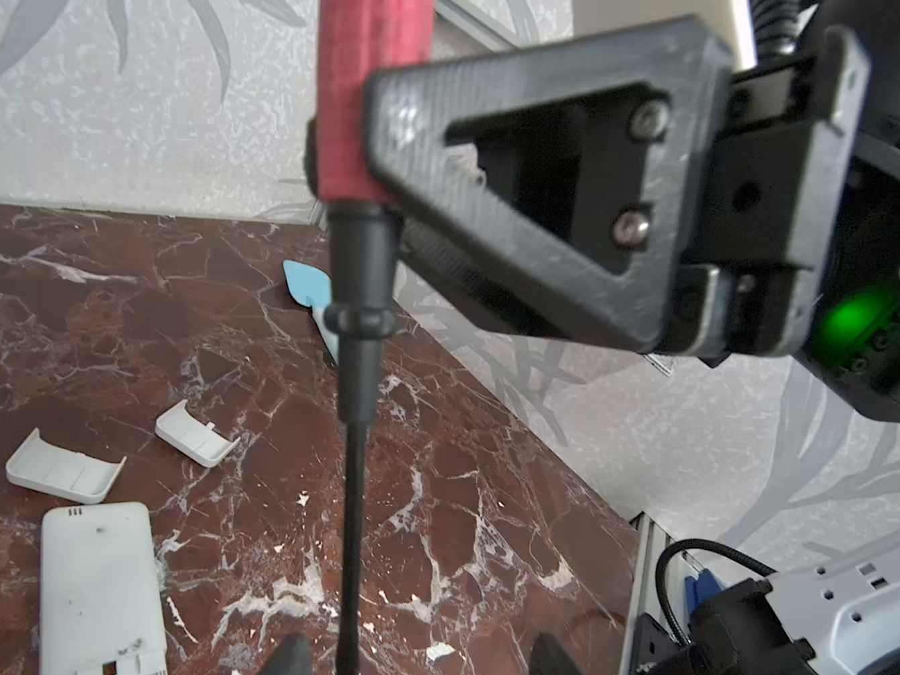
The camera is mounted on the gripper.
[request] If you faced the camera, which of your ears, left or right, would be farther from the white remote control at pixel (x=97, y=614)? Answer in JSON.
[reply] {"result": "left"}
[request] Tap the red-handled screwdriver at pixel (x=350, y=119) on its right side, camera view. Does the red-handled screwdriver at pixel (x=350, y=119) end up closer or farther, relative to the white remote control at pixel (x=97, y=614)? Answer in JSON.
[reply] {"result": "closer"}
